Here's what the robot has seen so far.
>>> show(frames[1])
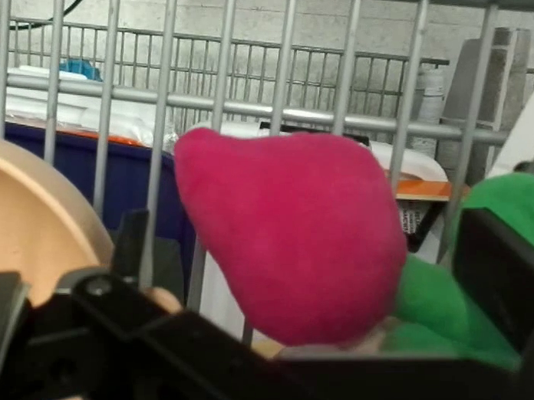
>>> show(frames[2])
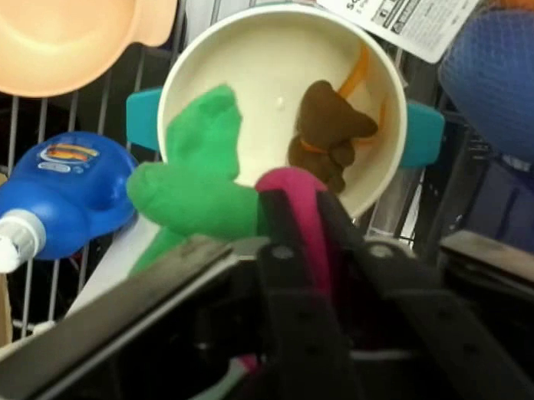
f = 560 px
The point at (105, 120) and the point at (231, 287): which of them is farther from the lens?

point at (105, 120)

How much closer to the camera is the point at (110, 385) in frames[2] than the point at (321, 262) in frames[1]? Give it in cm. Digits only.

6.6

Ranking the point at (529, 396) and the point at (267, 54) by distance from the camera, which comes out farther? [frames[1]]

point at (267, 54)

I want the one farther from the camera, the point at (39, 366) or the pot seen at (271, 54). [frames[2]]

pot seen at (271, 54)

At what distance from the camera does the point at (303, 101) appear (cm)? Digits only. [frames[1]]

79.0

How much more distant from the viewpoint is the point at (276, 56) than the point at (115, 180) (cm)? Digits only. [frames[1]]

22.2

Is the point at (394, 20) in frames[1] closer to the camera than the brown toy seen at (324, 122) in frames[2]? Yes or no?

No

